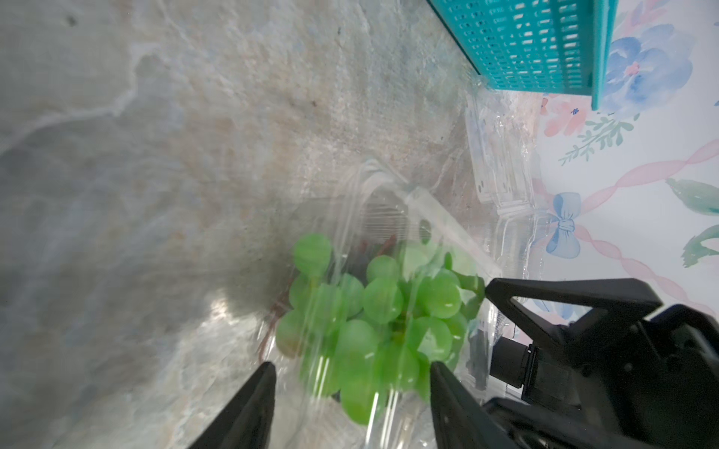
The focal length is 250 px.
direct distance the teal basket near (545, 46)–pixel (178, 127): 267 mm
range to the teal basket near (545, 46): 204 mm
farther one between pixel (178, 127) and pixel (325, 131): pixel (325, 131)
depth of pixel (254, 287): 125 mm
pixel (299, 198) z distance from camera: 137 mm
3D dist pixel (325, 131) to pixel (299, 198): 40 mm
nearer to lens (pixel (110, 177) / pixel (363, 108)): pixel (110, 177)
